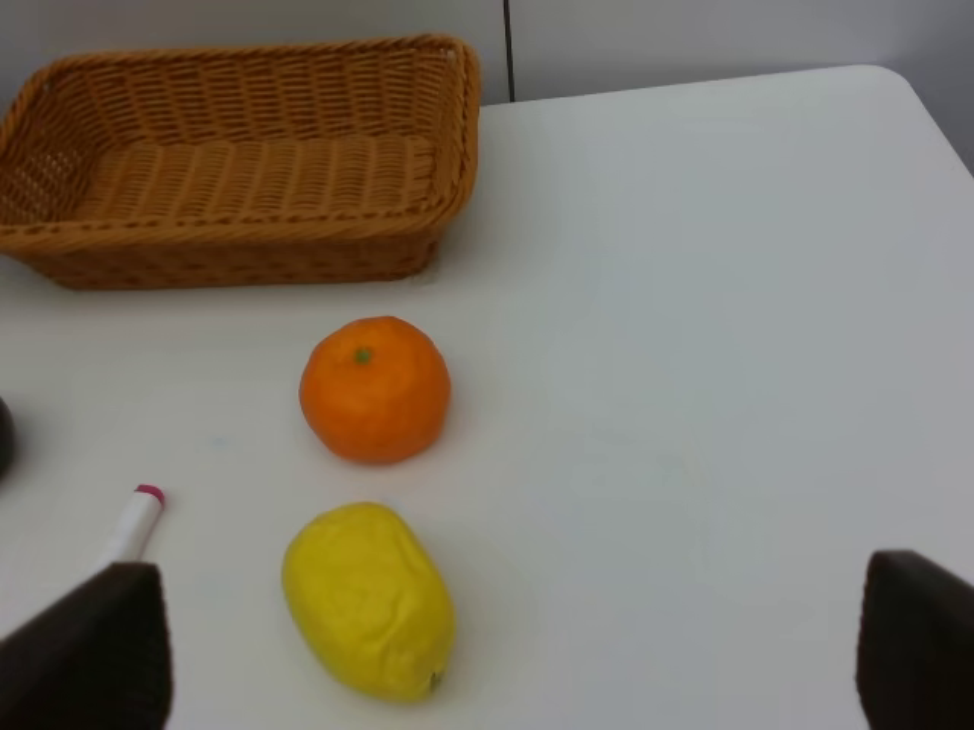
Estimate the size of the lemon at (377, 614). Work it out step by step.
True size ≈ 8.1 cm
Opposite edges: (315, 520), (430, 692)
Apparent size = √((430 − 315)² + (692 − 520)²) = 207 px
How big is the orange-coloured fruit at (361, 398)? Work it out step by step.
True size ≈ 6.9 cm
Opposite edges: (309, 425), (441, 359)
Apparent size = √((441 − 309)² + (425 − 359)²) = 148 px
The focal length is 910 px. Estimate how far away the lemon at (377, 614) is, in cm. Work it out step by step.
Depth = focal length × true size ÷ apparent size = 910 × 8.1 ÷ 207 = 35.6 cm
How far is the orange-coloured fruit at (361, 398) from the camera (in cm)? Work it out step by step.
Depth = focal length × true size ÷ apparent size = 910 × 6.9 ÷ 148 = 42.4 cm
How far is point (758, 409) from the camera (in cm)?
45.9
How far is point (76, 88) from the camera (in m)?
0.616
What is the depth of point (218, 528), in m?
0.436
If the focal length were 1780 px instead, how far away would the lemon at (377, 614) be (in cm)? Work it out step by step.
Depth = focal length × true size ÷ apparent size = 1780 × 8.1 ÷ 207 = 69.7 cm
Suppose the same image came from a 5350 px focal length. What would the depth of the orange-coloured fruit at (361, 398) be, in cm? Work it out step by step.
Depth = focal length × true size ÷ apparent size = 5350 × 6.9 ÷ 148 = 249.4 cm
